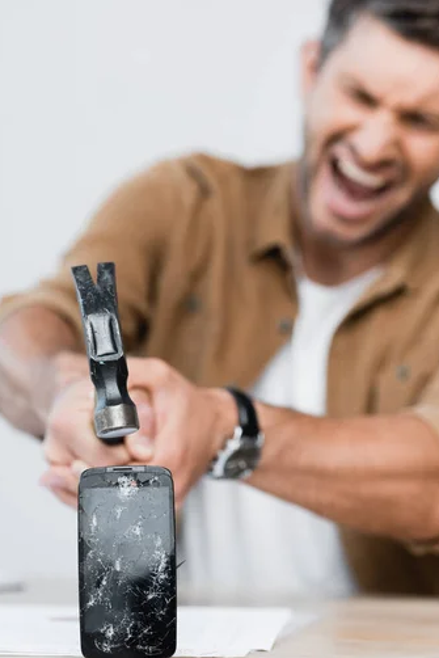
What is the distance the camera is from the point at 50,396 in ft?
4.59

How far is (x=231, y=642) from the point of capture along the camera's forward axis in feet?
2.70

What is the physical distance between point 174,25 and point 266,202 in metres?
1.37

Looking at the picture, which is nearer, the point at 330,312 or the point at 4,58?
the point at 330,312

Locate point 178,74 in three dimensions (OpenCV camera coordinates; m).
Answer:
(-0.12, -0.75, 3.18)

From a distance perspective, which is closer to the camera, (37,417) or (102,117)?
(37,417)

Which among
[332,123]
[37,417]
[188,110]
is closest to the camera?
[37,417]

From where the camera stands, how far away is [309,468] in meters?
1.37

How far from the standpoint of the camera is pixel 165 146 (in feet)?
10.4

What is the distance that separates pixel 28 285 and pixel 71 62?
68cm

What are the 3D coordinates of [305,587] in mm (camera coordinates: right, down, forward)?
(143, 429, 1793)

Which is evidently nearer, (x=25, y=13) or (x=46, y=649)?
(x=46, y=649)

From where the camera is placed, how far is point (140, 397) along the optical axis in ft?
3.77

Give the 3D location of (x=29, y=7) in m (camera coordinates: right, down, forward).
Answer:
(-0.57, -0.96, 3.23)

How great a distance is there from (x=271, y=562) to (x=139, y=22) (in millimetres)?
1913

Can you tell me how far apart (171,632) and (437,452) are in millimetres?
756

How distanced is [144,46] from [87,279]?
2.51 m

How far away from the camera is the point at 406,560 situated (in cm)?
183

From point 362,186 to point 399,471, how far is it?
59 centimetres

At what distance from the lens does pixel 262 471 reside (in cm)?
134

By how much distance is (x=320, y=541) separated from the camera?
1.81 meters

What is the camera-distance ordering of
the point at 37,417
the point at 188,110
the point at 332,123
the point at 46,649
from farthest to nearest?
the point at 188,110
the point at 332,123
the point at 37,417
the point at 46,649

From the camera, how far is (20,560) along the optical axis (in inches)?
120
